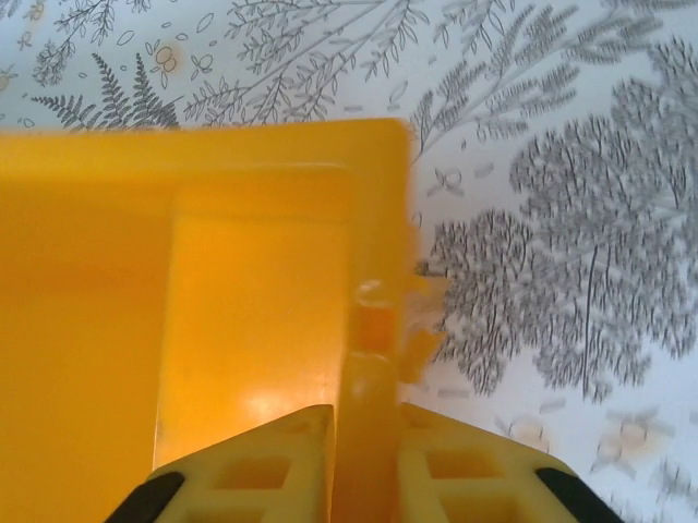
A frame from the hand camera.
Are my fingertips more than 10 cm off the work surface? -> nope
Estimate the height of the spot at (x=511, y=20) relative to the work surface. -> 0.0 cm
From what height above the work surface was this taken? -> 15.1 cm
